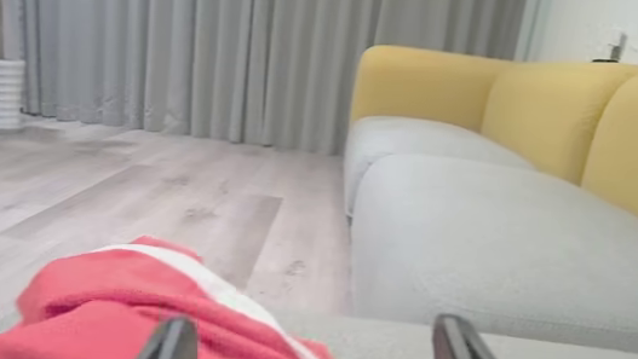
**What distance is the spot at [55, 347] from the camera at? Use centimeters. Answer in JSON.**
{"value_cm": 18.8}

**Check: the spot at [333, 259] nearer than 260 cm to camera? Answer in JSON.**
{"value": true}

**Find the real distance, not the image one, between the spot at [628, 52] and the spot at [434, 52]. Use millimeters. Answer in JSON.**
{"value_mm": 924}

